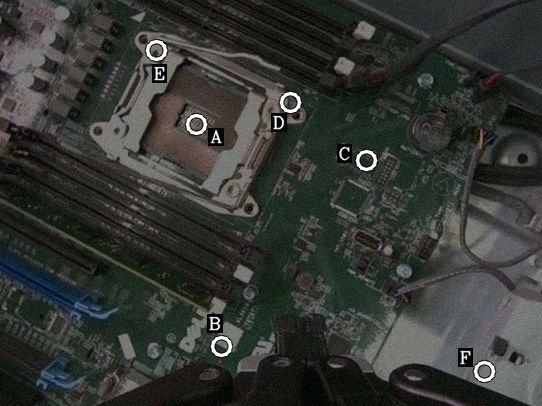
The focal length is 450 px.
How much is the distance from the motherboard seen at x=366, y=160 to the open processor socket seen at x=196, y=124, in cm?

~9.3cm

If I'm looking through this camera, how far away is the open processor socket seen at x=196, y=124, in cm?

~24.1cm

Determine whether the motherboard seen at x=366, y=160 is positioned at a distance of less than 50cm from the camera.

yes

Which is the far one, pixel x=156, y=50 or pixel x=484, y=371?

pixel x=156, y=50

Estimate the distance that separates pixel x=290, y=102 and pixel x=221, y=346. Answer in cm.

~13.7cm

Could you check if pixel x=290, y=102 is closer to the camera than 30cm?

yes

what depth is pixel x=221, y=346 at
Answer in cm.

~24.3cm

